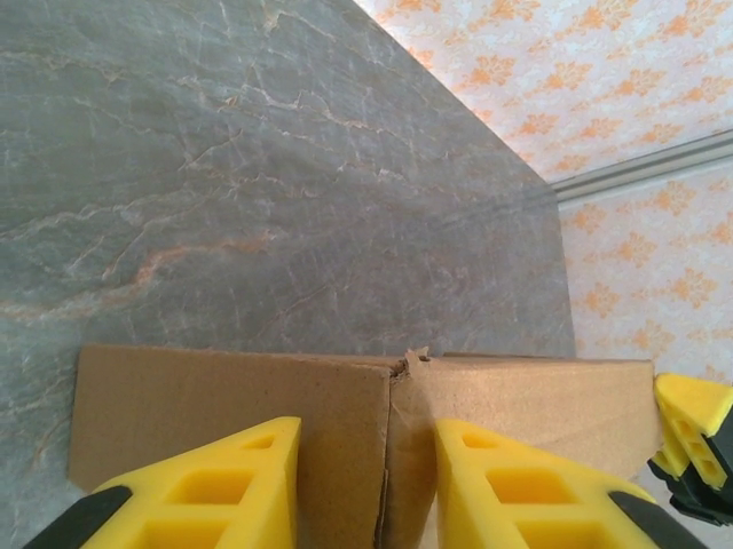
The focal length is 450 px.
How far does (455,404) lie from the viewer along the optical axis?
0.101 metres

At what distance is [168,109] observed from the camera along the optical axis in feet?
0.780

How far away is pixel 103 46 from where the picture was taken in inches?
8.55

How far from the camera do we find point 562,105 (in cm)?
58.3

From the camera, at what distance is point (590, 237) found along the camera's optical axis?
2.468ft

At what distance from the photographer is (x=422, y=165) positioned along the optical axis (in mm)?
430

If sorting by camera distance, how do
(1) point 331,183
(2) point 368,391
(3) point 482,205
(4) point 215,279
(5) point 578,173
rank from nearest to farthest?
(2) point 368,391 → (4) point 215,279 → (1) point 331,183 → (3) point 482,205 → (5) point 578,173

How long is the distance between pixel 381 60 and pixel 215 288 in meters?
0.282

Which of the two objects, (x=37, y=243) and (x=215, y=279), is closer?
(x=37, y=243)

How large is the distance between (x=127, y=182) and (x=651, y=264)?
0.727 metres

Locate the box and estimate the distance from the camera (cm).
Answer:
(206,400), 12.0 cm

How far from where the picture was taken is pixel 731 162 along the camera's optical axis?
63.8 centimetres

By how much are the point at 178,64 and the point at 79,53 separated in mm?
51

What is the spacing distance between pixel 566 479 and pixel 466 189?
0.454m

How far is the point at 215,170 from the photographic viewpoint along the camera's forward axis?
25.3 cm

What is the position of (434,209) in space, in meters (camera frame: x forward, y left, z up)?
(0.432, -0.071, 0.063)

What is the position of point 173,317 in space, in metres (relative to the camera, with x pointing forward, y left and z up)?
(0.220, 0.092, -0.021)

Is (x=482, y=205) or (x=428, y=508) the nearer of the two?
(x=428, y=508)
